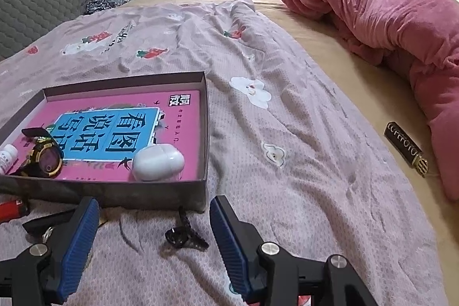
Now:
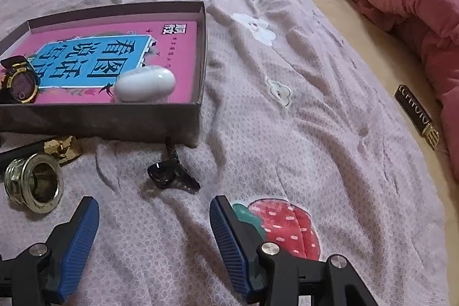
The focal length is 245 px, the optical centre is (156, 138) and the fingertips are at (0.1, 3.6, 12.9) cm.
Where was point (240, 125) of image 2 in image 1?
[240, 192]
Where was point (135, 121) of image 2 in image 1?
[152, 194]
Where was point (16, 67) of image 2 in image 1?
[42, 142]
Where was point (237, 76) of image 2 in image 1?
[236, 146]
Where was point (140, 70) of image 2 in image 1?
[153, 150]
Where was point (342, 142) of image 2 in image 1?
[329, 194]
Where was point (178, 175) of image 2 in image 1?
[190, 237]
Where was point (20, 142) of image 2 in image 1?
[50, 209]
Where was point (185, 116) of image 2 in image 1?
[193, 190]
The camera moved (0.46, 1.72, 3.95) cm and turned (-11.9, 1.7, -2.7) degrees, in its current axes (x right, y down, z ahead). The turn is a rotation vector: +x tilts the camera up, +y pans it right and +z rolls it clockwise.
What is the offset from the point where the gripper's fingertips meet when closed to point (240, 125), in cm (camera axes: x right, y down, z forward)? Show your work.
In image 1: (240, 192)
Lens distortion: too large to triangulate
Depth ≈ 18.2 cm
Right of the camera ≈ 6.5 cm
Down from the camera ≈ -1.0 cm
Offset = (right, down, depth) - fingertips = (6.5, -1.0, 18.2) - (0.1, 3.6, 12.9) = (6.4, -4.6, 5.3) cm
Would the fingertips close on that exact spot? no
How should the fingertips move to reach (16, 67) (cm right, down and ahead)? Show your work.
In image 1: (42, 142)
Lens distortion: too large to triangulate
Depth ≈ 20.6 cm
Right of the camera ≈ -13.8 cm
Down from the camera ≈ -7.0 cm
Offset = (right, down, depth) - fingertips = (-13.8, -7.0, 20.6) - (0.1, 3.6, 12.9) = (-13.9, -10.6, 7.7) cm
Would the fingertips close on that exact spot? no
